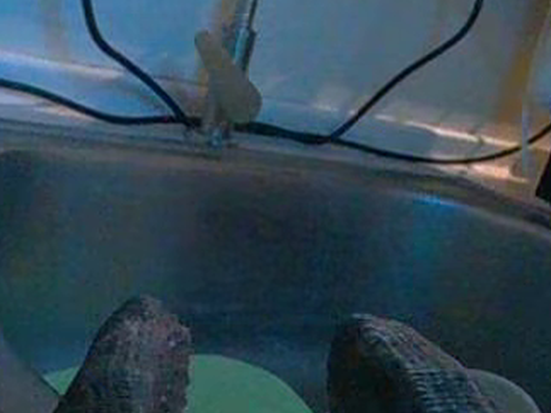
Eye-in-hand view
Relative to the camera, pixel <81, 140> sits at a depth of 18 inches.
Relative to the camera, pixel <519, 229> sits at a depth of 24 inches.
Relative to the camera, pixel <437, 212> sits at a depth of 25 inches.
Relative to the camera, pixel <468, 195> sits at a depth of 26 inches.
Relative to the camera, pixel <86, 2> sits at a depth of 19 inches.
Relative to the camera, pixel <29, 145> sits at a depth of 17 inches.
